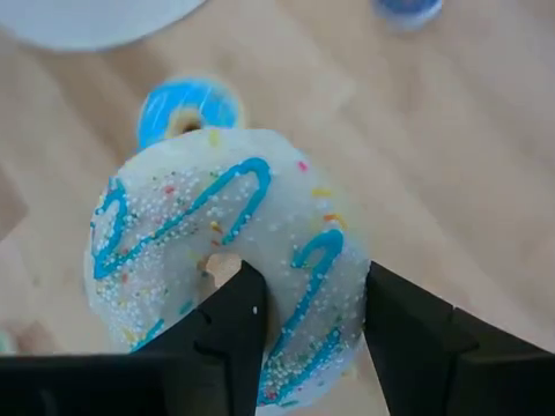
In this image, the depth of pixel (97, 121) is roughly 12.0 inches.
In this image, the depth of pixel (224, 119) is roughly 9.8 inches.
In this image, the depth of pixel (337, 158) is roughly 10.3 inches.
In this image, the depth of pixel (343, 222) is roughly 3.6 inches.
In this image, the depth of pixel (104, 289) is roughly 3.9 inches.
